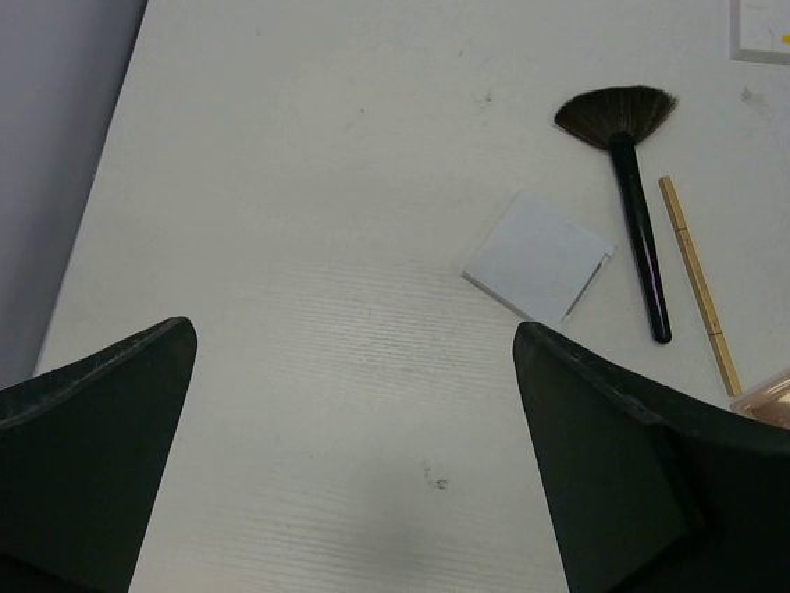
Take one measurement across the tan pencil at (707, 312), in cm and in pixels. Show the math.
Real span ≈ 15.0 cm
Edges: (663, 177), (735, 394)
Span in pixels = √((735 − 663)² + (394 − 177)²) = 229 px
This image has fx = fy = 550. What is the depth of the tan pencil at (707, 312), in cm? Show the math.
Distance from the camera = focal length × real span / span in pixels = 550 × 15.0 / 229 = 36.0 cm
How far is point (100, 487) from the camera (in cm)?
10.0
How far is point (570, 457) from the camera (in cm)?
10.7
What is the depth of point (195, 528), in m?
0.342
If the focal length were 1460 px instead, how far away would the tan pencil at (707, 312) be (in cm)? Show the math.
Distance from the camera = focal length × real span / span in pixels = 1460 × 15.0 / 229 = 95.6 cm
